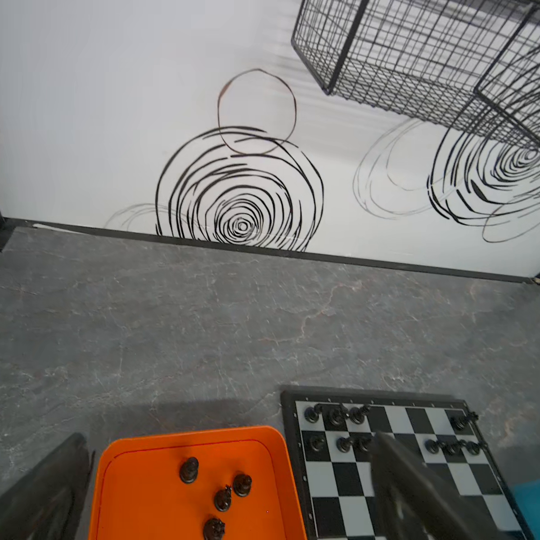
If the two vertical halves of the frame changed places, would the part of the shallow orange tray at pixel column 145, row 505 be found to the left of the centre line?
No
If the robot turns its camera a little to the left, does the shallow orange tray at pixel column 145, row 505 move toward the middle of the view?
Yes
